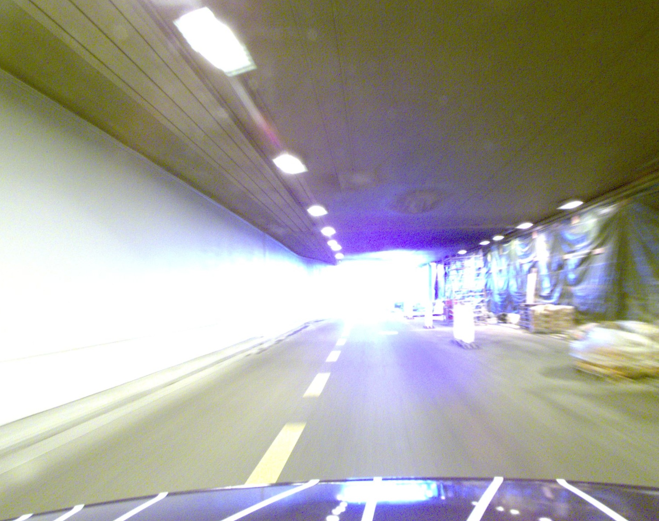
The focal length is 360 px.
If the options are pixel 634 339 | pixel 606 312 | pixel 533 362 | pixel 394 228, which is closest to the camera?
pixel 634 339

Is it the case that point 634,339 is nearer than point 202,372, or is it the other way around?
point 634,339

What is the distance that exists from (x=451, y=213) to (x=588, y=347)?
7612 mm

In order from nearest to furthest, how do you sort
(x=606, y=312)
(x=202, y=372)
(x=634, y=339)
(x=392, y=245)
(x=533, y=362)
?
(x=634, y=339) → (x=533, y=362) → (x=202, y=372) → (x=606, y=312) → (x=392, y=245)

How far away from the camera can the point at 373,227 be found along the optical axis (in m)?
14.5

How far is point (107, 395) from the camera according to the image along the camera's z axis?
634 centimetres

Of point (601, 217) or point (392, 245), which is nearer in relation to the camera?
point (601, 217)

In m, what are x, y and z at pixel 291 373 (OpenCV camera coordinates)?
(-0.82, 2.52, 7.95)

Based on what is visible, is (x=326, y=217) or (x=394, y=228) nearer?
(x=326, y=217)

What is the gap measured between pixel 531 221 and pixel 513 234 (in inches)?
114

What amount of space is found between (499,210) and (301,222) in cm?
698

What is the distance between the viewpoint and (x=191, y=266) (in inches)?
373

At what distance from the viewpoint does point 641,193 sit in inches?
344

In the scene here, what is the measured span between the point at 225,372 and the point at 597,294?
36.1ft

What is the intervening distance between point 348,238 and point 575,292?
9.91 meters

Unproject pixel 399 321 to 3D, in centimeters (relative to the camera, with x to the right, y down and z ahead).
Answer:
(423, 365, 2061)

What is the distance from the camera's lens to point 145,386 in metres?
7.05

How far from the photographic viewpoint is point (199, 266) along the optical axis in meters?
9.89

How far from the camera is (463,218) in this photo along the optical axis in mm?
13130

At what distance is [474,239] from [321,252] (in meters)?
9.08

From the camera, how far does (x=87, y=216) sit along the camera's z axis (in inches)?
249

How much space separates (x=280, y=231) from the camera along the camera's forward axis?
592 inches

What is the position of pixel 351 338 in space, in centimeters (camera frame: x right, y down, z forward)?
(91, 311, 1405)
